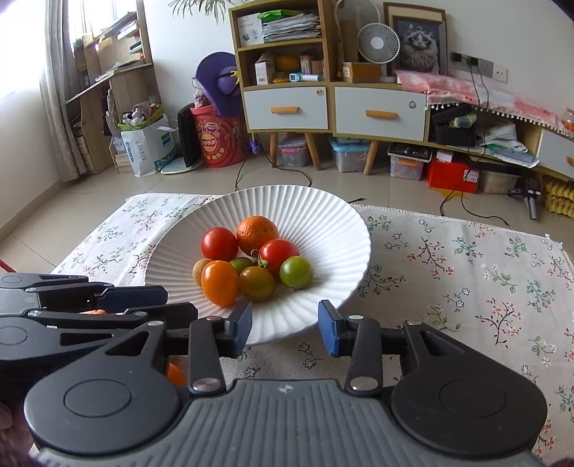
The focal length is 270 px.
<question>As the image shows it, is the orange tomato at column 220, row 281 left or right of the white ribbed plate at column 327, row 231? Return JSON.</question>
<answer>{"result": "left"}</answer>
<question>The gripper's maximum opening is 1.2 centimetres. Is the green tomato at column 296, row 273 too wide to go between the fingers? Return JSON.</question>
<answer>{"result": true}</answer>
